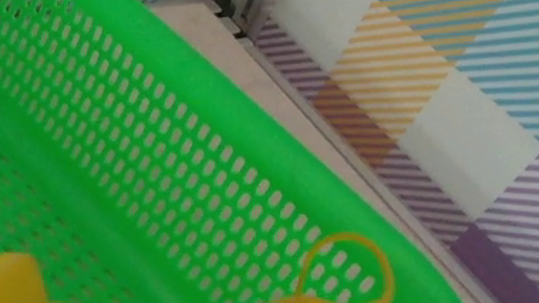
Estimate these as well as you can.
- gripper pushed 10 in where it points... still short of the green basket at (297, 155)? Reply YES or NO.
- NO
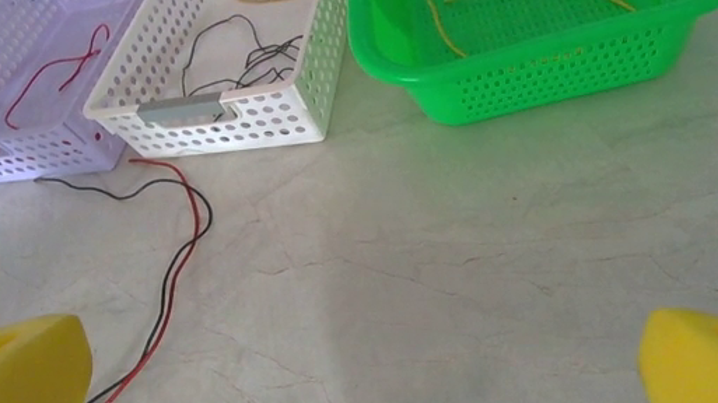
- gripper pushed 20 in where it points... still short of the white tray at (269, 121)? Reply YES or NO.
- NO
